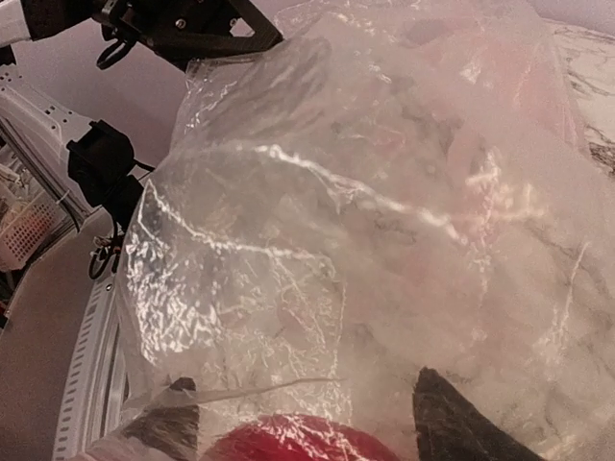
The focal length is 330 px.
So how far away from us is point (44, 373) in this picture? [cm] Just the number. -> 30.5
Is point (396, 389) out past 34 cm from the camera? Reply YES or NO. -> NO
What's the depth of point (541, 198) in this frame? [cm] Just the number. -> 19.1
distance camera point (496, 294)
[cm] Just the number. -> 16.6
Next: point (161, 429) or point (547, 185), which is closer to the camera? -> point (161, 429)
How far from the camera would you say point (159, 21) is? [cm] Just the number. -> 16.4
